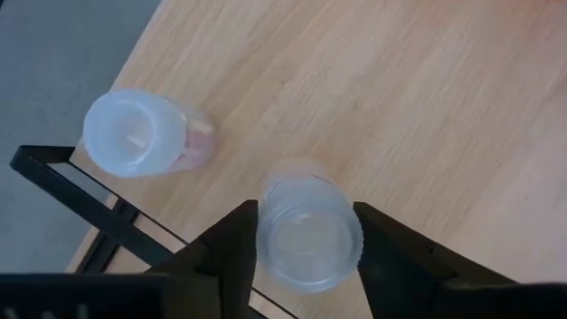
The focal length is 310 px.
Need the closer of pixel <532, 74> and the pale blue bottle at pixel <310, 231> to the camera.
The pale blue bottle at pixel <310, 231> is closest.
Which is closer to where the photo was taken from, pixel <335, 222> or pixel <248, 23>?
Should be pixel <335, 222>.
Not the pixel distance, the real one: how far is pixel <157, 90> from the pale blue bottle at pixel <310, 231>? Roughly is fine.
approx 12 centimetres
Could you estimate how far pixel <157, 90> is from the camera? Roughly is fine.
Looks like 16 centimetres.
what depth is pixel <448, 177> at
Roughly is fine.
It's about 16 centimetres away.
